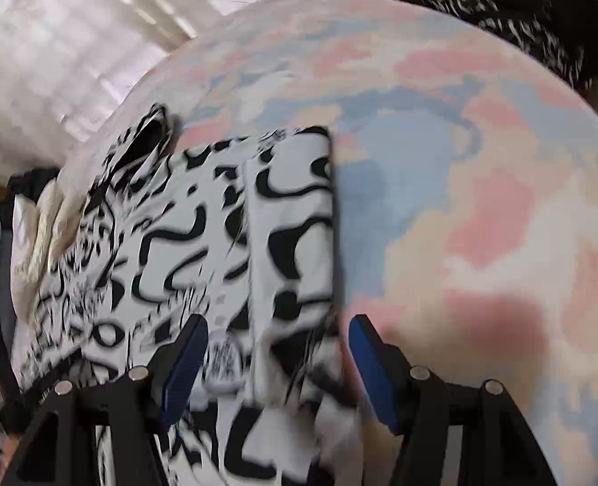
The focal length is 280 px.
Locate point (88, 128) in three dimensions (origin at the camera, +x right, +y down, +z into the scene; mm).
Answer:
(-1114, -633, 1060)

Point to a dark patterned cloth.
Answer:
(523, 28)

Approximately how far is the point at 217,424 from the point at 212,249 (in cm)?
15.2

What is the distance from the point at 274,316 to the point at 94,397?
0.13 m

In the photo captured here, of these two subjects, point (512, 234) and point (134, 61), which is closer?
point (512, 234)

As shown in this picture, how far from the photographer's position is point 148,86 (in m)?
0.76

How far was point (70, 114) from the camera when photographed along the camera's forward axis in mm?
938

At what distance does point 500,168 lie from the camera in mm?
157

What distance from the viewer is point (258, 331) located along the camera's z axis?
0.574 feet

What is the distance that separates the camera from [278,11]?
1.735ft

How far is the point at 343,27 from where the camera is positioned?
34.6 centimetres

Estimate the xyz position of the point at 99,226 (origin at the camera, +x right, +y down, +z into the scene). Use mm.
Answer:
(-348, -31, 388)

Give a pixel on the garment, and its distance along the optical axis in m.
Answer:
[290,216], 0.214 m

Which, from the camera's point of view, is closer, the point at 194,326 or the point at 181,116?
the point at 194,326

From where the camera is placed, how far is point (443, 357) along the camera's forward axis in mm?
128

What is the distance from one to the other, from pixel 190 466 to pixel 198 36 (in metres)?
1.23

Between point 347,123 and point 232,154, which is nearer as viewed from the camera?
point 347,123

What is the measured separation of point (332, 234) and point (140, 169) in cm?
32.9

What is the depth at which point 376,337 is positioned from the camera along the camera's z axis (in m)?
0.10
